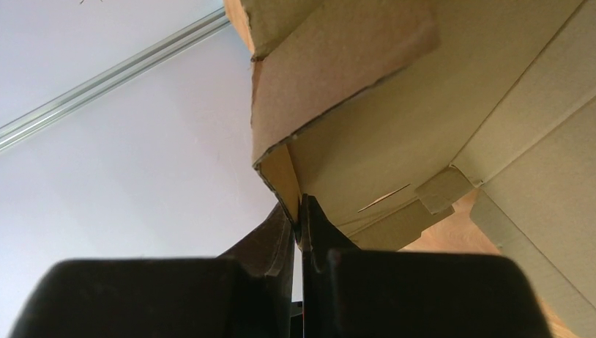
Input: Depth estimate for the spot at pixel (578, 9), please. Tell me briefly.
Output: The distance from the camera to the spot at pixel (578, 9) is 5.1 inches.
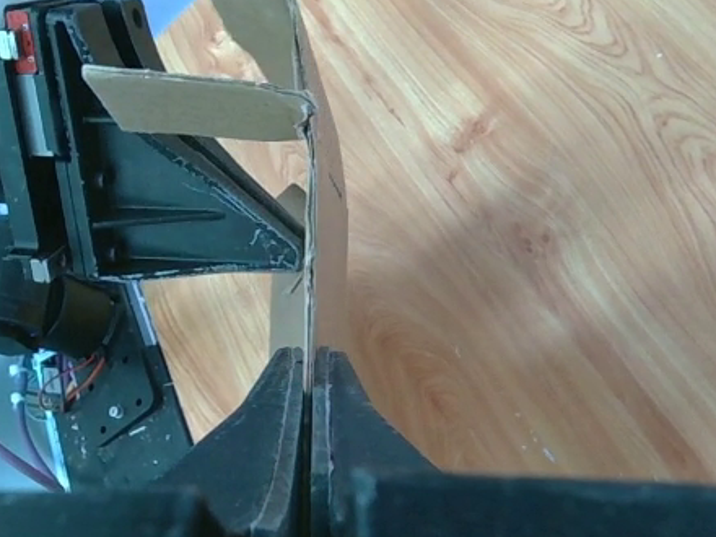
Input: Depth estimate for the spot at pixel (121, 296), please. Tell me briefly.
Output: The distance from the camera to the spot at pixel (121, 296) is 22.2 inches.
